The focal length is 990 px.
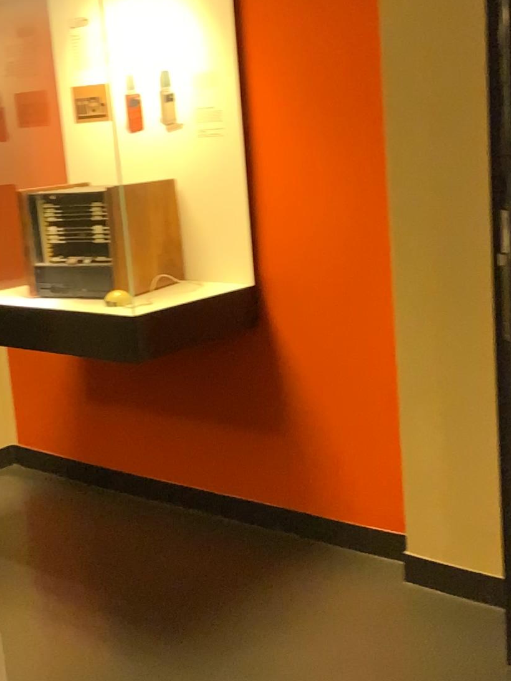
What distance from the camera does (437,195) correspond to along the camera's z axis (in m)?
2.80

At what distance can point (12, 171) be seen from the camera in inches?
164

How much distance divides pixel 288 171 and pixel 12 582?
1626mm

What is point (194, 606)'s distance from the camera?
121 inches

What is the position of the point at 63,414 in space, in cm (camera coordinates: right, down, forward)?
(-82, 32, 430)

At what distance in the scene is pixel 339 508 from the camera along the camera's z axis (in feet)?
11.3

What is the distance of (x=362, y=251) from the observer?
3.13m

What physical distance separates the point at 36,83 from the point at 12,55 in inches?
7.5

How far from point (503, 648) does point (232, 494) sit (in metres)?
1.35

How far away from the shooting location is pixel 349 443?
3.34 m

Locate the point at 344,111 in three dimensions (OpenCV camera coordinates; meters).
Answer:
(0.28, -0.71, 3.06)

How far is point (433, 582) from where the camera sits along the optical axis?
3066mm

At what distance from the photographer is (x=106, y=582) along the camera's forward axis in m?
3.28

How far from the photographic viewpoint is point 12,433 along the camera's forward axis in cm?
466

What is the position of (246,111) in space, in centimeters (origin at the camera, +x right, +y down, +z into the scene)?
(-3, -77, 331)

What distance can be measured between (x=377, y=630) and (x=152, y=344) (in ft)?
3.59
